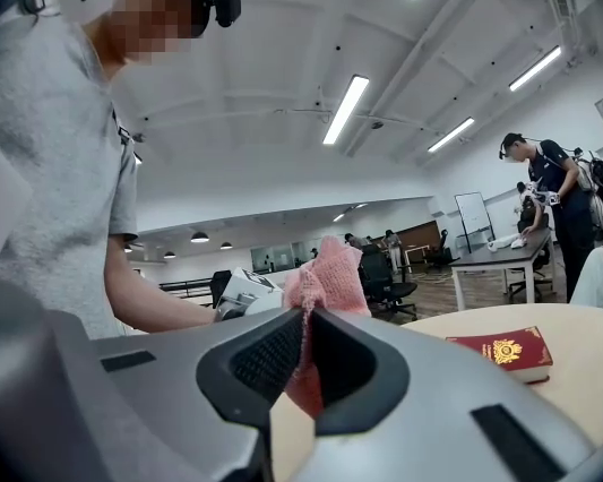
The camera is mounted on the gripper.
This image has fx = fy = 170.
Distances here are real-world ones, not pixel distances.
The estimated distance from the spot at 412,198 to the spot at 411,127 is 1.96 m.
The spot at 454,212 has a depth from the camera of 3.69 m.
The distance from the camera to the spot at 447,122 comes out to 2.54 m.
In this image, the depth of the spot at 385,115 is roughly 2.55 m.
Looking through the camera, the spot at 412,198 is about 4.14 m away.
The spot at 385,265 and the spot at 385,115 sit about 2.80 m from each other.
